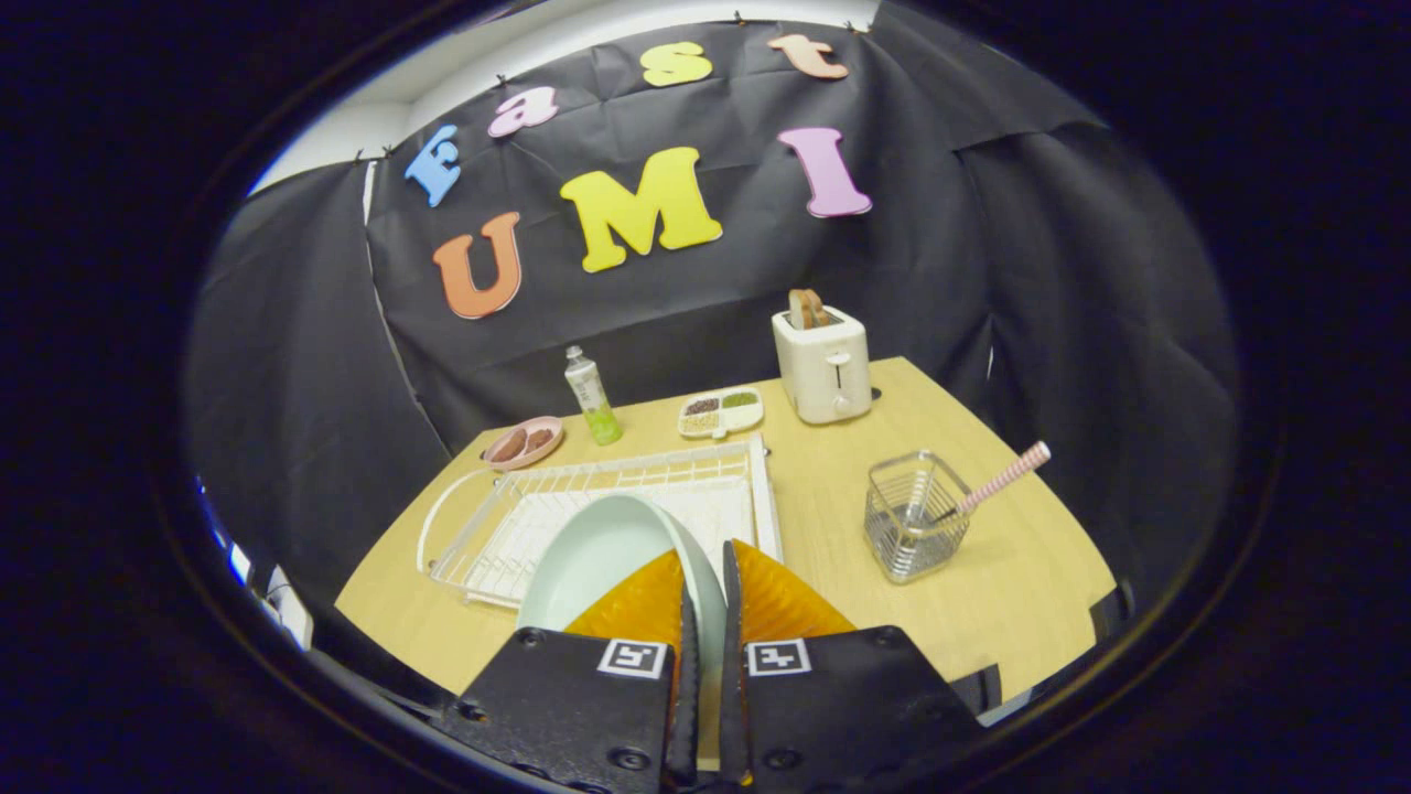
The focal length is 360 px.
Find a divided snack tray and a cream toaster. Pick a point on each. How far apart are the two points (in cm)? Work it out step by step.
Divided snack tray: at (719, 412), depth ≈ 69.5 cm
Cream toaster: at (820, 363), depth ≈ 52.2 cm
Difference in the image plane ≈ 17.7 cm
Depth difference = 69.5 − 52.2 = 17.3 cm
Straight-line distance = √(difference in the image plane² + depth difference²) = √(17.7² + 17.3²) = 24.8 cm
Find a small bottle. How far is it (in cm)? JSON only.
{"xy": [590, 395], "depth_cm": 63.7}
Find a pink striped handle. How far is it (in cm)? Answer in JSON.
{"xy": [1003, 478], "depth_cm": 19.6}
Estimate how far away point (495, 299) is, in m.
0.775
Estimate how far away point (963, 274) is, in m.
0.730
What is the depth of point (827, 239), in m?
0.726
